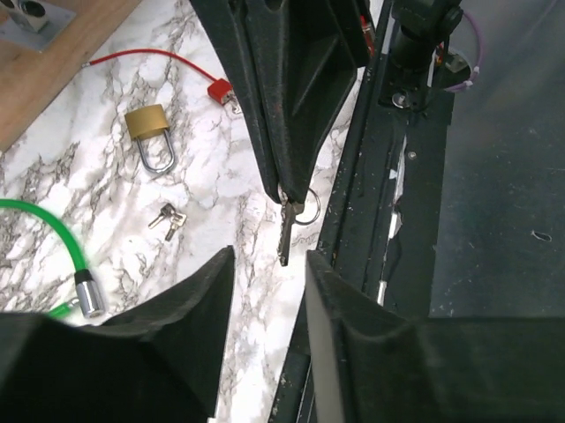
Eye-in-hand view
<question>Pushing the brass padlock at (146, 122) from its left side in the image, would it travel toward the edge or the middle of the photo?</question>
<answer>the middle</answer>
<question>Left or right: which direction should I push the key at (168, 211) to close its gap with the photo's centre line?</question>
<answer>right</answer>
